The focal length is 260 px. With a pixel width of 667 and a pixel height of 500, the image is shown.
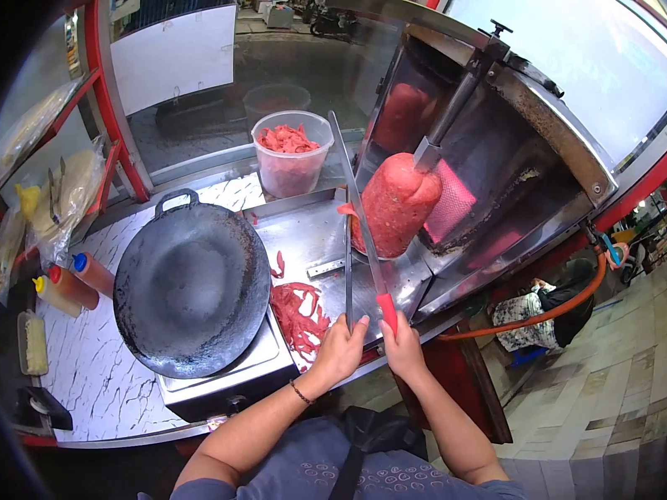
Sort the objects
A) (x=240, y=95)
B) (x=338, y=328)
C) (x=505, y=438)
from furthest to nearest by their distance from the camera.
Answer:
(x=240, y=95), (x=505, y=438), (x=338, y=328)

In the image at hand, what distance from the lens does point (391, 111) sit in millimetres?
548

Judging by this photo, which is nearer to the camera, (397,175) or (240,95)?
(397,175)

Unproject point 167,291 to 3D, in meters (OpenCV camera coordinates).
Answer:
(-0.315, 0.072, 0.403)

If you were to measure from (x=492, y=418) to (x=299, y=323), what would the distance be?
63.2 centimetres

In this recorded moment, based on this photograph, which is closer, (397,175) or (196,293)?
(397,175)

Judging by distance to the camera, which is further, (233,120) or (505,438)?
(233,120)

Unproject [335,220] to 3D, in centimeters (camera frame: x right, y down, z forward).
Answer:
(0.5, -8.0, 68.3)

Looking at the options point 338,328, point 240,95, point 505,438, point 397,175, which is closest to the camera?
point 397,175

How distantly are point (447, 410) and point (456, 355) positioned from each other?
0.378 m

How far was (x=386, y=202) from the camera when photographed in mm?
377

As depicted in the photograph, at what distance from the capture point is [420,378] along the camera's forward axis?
1.269 ft

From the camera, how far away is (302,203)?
26.91 inches

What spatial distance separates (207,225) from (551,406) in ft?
6.442

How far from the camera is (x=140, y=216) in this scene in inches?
24.43

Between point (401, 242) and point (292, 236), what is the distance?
0.292 metres

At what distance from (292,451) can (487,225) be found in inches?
20.34

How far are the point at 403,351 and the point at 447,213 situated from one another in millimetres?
283

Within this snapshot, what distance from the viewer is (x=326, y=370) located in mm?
354

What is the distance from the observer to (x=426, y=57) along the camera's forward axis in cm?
32.9

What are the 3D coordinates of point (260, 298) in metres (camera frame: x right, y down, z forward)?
(-0.126, 0.081, 0.421)

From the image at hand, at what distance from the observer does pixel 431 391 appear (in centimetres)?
36.6

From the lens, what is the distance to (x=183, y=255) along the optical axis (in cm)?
44.1
